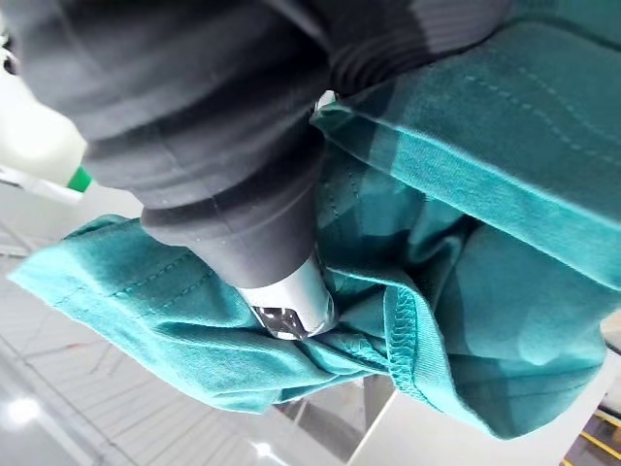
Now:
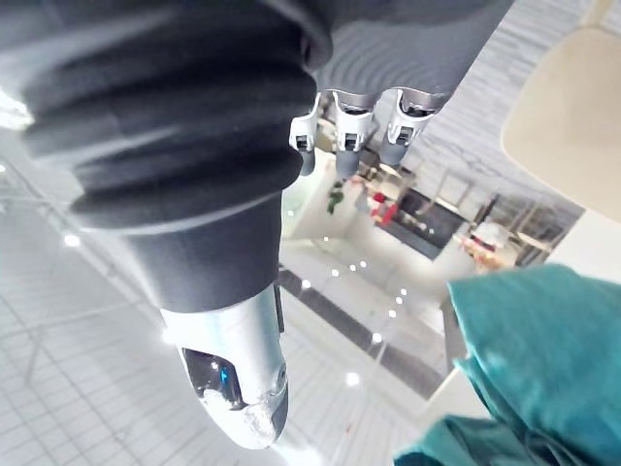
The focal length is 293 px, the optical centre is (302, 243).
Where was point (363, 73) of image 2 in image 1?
moved
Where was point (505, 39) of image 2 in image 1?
hidden
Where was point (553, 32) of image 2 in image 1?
hidden
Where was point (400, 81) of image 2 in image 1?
moved
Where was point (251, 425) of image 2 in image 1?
moved
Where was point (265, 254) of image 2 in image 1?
on the gripper
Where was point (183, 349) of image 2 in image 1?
on the gripper
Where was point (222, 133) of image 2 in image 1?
on the gripper
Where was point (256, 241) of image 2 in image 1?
on the gripper
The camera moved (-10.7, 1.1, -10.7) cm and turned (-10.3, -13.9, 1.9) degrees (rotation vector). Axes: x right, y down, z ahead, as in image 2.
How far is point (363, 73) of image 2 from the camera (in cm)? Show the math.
Match in image 1: it moved, so can't triangulate
Estimated depth ~ 7.6 cm
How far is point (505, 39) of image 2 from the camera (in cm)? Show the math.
Match in image 1: hidden, so can't triangulate
Estimated depth ~ 133.5 cm
